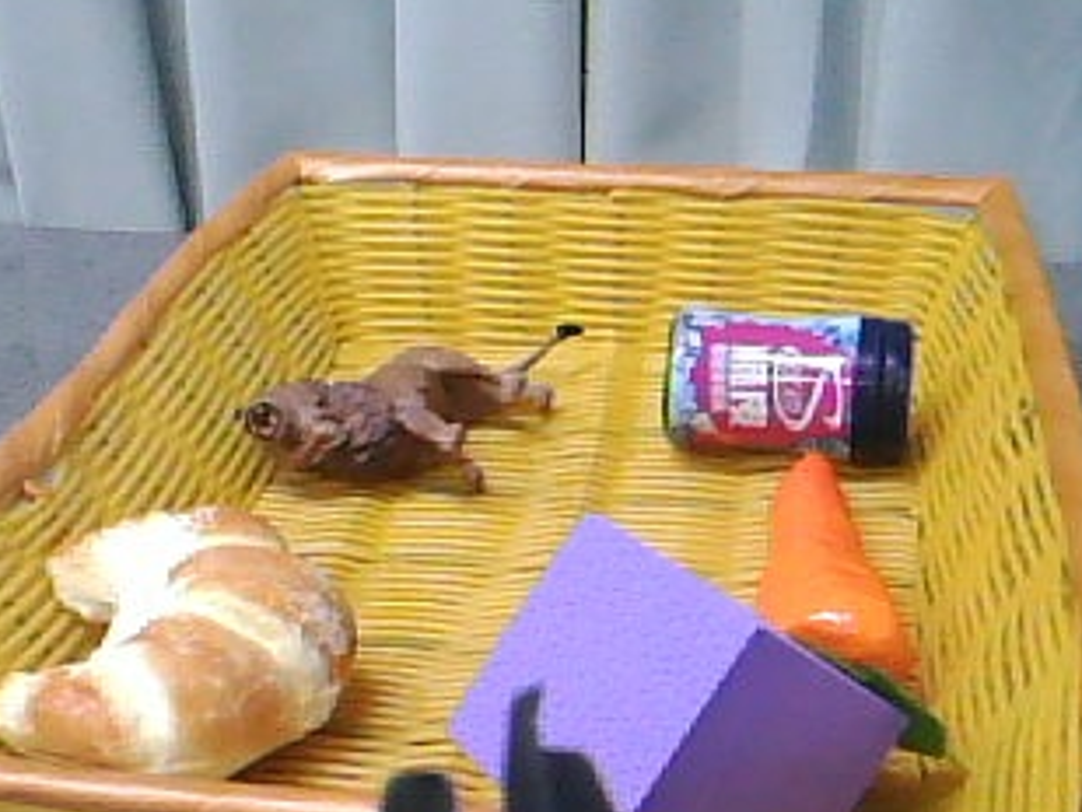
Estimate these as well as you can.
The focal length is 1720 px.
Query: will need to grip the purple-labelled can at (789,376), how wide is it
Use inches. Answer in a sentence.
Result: The purple-labelled can at (789,376) measures 1.7 inches across.
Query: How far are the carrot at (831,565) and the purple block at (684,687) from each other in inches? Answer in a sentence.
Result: From the carrot at (831,565) to the purple block at (684,687) it is 4.7 inches.
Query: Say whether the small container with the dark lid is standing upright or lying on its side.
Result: It is lying on its side.
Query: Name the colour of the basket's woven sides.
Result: The basket's woven sides are yellow.
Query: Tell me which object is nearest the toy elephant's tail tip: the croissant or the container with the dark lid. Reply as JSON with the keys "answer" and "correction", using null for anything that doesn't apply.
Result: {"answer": "the container with the dark lid", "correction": "The toy animal is a lion, not an elephant."}
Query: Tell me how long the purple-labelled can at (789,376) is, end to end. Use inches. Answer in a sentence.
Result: The longest visible dimension of the purple-labelled can at (789,376) is 3.0 inches.
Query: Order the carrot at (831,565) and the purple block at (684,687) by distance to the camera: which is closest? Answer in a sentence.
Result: The carrot at (831,565) and the purple block at (684,687) differ in depth, and the closer of them is the purple block.
